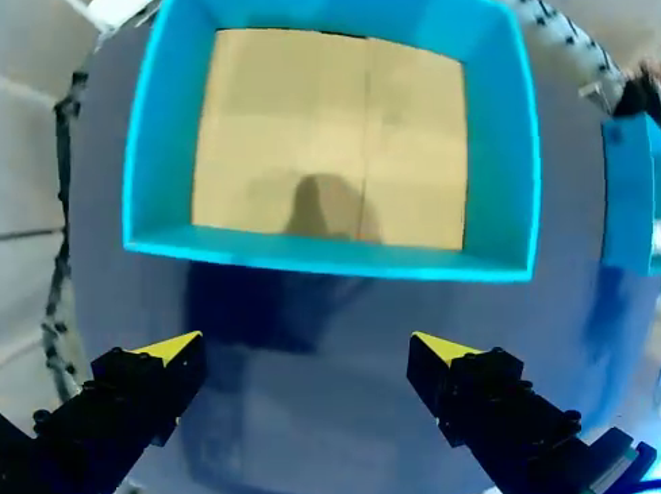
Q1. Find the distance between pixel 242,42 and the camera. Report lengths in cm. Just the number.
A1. 29.8

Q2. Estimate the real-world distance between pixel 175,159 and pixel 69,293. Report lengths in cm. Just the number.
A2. 147.8

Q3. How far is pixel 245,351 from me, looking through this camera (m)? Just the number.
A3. 0.361

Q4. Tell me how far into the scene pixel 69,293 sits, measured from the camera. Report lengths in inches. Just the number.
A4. 40.6

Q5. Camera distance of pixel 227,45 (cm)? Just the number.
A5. 29.6

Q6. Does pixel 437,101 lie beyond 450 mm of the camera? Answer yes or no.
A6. No.

